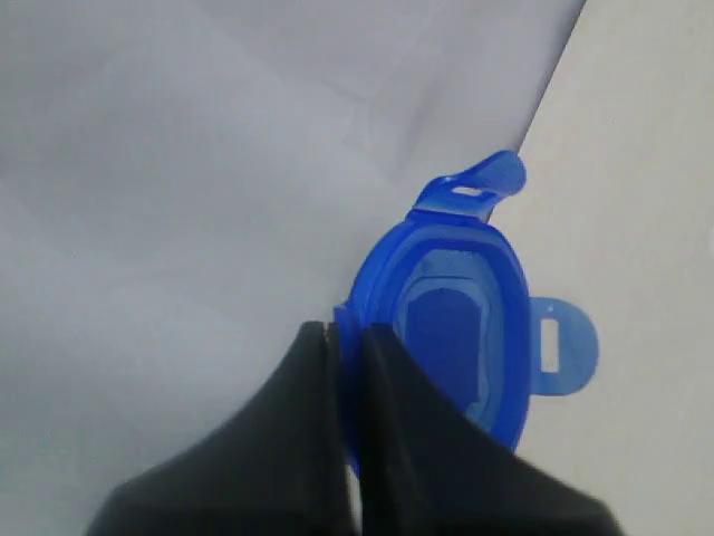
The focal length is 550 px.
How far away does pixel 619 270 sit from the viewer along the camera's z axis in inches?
16.60

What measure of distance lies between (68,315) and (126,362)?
2.02 inches

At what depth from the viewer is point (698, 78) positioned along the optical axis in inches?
17.35

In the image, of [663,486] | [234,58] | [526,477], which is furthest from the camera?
[234,58]

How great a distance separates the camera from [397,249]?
0.15 meters

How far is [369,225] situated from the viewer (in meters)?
0.49

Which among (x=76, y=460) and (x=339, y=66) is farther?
(x=339, y=66)

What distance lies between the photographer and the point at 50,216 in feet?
1.19

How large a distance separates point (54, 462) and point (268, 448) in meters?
0.38

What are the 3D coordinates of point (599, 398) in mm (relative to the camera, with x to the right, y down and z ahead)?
(174, 110, 393)

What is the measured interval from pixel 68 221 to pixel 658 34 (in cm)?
50.8

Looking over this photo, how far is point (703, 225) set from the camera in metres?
0.39

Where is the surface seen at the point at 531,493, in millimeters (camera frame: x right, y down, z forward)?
(18, 26, 58)

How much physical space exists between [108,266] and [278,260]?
126mm

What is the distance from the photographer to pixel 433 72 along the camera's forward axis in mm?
513

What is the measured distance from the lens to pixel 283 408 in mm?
80

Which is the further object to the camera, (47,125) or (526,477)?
(47,125)
